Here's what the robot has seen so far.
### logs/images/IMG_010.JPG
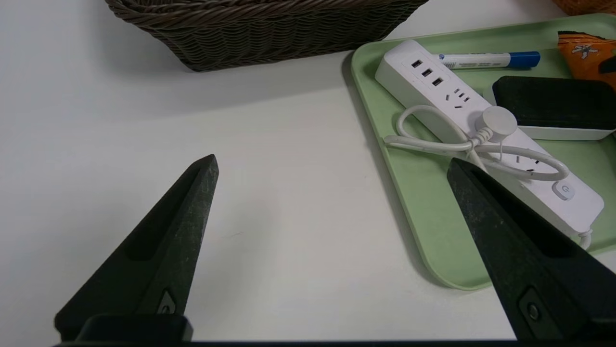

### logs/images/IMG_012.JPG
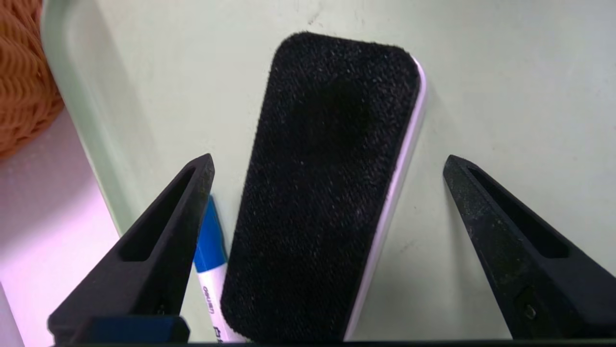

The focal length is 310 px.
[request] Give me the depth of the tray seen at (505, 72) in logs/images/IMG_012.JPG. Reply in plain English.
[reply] Depth: 4.5 inches.
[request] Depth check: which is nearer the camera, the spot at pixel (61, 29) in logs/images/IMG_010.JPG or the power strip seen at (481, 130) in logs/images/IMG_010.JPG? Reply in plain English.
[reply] Going with the power strip seen at (481, 130) in logs/images/IMG_010.JPG.
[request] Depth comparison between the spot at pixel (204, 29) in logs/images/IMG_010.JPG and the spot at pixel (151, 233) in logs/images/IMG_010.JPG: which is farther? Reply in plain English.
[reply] That's the spot at pixel (204, 29) in logs/images/IMG_010.JPG.
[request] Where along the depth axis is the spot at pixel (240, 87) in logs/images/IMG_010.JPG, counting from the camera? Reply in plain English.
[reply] I'd say 12.6 inches.
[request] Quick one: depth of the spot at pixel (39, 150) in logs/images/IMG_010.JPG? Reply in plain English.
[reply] Maybe 10.8 inches.
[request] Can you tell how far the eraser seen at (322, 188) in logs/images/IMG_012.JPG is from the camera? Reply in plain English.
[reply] Depth: 4.3 inches.
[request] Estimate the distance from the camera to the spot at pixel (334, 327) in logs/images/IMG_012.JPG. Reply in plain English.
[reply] The camera is 4.4 inches from the spot at pixel (334, 327) in logs/images/IMG_012.JPG.
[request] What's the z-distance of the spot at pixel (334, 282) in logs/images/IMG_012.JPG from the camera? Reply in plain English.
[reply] About 4.4 inches.
